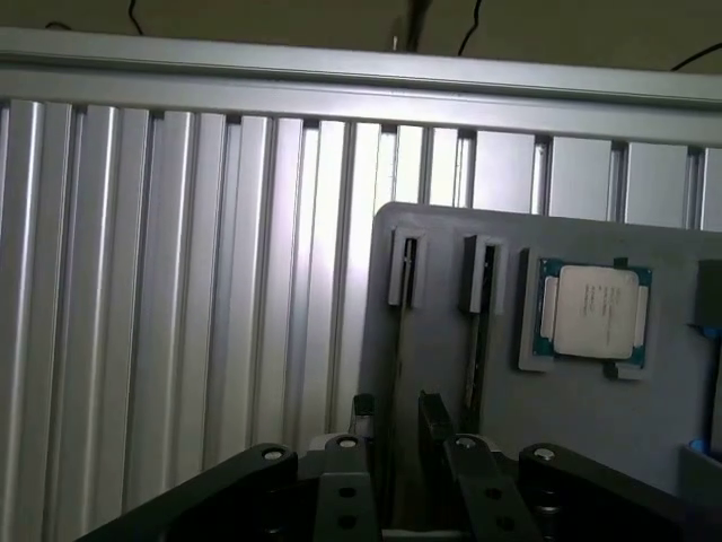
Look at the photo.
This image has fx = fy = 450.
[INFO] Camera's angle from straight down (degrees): 1 degree
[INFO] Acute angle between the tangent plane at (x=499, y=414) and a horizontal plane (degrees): 1 degree
